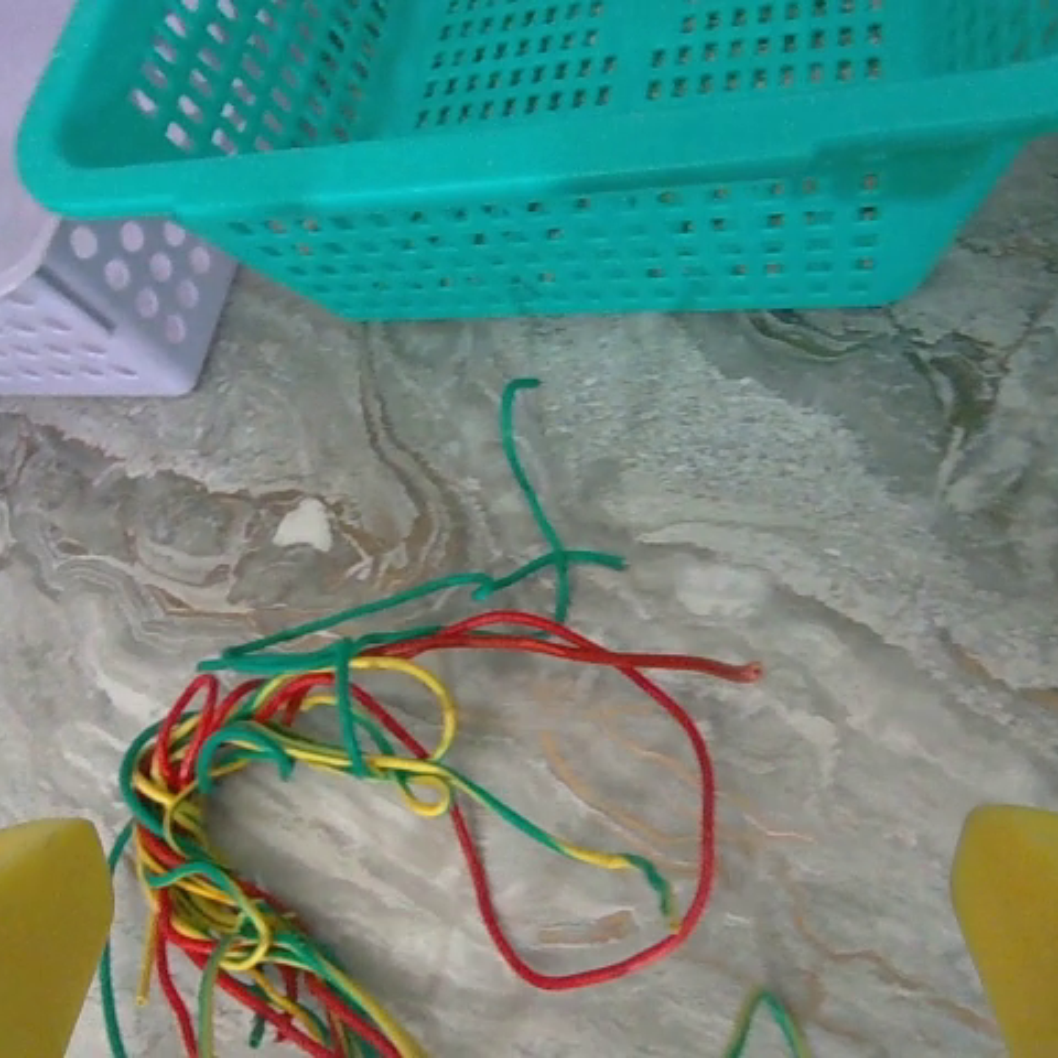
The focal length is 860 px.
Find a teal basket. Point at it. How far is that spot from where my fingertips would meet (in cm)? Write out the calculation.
Where the fingertips would meet: pixel (532, 856), depth ≈ 9.3 cm
Teal basket: pixel (411, 159), depth ≈ 17.6 cm
Ahead = object depth − fingertip depth = 17.6 − 9.3 = 8.3 cm
Right of the fingertips ≈ -2.4 cm
Down from the fingertips ≈ -11.1 cm
Distance = √(ahead² + right² + down²) = √(8.3² + (-2.4)² + (-11.1)²) = 14.1 cm
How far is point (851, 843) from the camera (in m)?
0.200
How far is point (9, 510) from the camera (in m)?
0.320
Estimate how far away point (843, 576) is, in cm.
22.3
